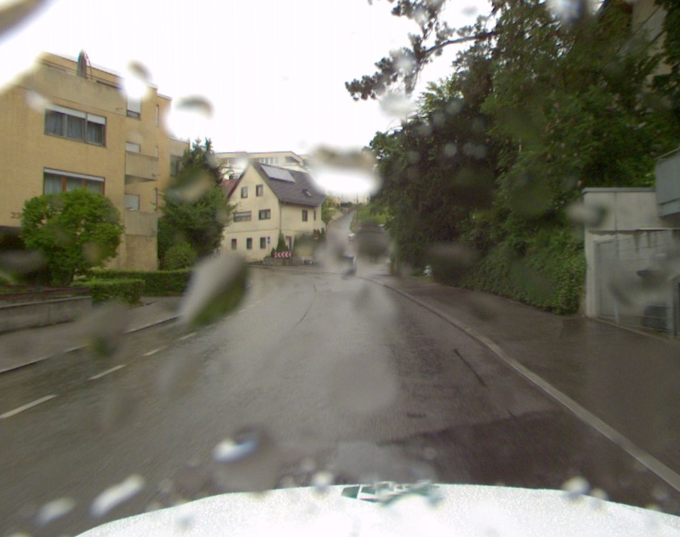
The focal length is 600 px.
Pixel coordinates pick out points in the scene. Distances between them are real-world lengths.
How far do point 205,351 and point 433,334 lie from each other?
4402 mm

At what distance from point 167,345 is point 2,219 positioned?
17050 millimetres

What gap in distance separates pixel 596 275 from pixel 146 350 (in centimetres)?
920

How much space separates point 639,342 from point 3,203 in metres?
23.9

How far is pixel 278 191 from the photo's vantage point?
68140 millimetres

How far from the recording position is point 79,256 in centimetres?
1878

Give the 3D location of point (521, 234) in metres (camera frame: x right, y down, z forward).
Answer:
(5.52, -1.00, 17.78)

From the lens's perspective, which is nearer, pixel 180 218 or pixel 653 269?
pixel 653 269

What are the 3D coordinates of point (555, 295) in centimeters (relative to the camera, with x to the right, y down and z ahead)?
(521, 65, 1412)

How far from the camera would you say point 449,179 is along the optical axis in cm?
2577

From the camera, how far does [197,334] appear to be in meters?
12.8

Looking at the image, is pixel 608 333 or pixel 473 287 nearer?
pixel 608 333

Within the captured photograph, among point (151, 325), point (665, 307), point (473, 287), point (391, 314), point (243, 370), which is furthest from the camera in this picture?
point (473, 287)

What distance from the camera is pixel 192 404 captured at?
21.7ft

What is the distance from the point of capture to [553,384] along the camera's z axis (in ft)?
22.4

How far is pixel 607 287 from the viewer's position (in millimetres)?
12374

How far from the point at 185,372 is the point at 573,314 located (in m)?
8.96

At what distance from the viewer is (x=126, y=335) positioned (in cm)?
1316

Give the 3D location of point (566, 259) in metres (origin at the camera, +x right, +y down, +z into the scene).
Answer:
(5.39, -0.22, 13.85)

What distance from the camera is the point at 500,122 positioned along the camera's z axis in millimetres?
15906

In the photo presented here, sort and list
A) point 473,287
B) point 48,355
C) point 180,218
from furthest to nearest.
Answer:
point 180,218, point 473,287, point 48,355

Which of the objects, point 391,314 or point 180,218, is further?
point 180,218

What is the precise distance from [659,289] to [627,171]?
6003mm
